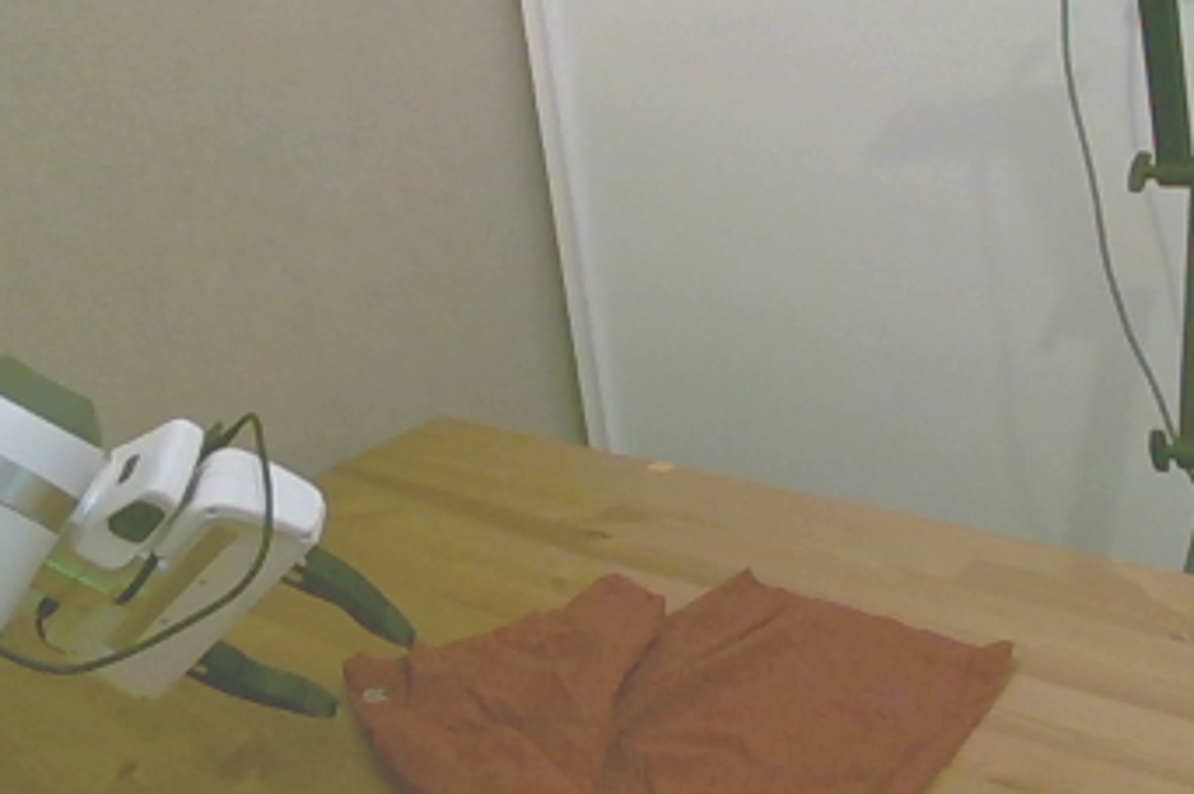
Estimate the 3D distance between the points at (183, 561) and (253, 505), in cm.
7.0
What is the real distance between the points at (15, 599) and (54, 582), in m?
0.089
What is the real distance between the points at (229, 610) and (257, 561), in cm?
4.8
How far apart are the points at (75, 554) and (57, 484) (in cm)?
9.6
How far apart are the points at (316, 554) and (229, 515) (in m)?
0.077
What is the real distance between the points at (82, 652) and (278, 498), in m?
0.180
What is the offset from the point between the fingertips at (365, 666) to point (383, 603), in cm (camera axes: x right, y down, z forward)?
1.6, -4.7, -2.4
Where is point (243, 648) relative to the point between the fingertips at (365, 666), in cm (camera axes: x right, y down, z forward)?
-7.8, -1.3, -0.5
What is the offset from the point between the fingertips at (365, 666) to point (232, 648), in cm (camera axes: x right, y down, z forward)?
-8.3, -1.4, -1.1
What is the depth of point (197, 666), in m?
0.868
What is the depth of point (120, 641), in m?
0.847
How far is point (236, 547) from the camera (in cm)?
80.1
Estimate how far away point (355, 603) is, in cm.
84.3
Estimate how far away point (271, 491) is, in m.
0.794
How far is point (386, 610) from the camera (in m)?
0.864
